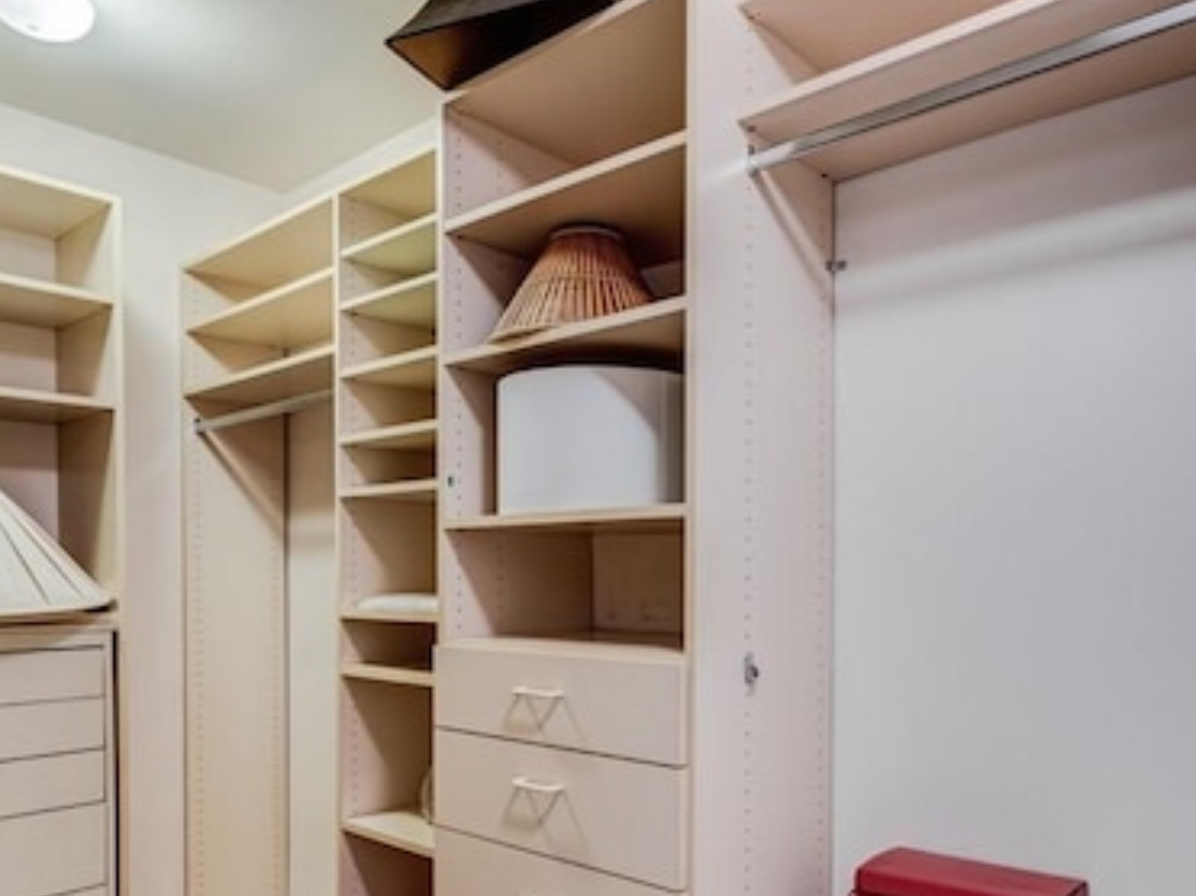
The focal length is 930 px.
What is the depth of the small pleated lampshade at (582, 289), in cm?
172.1
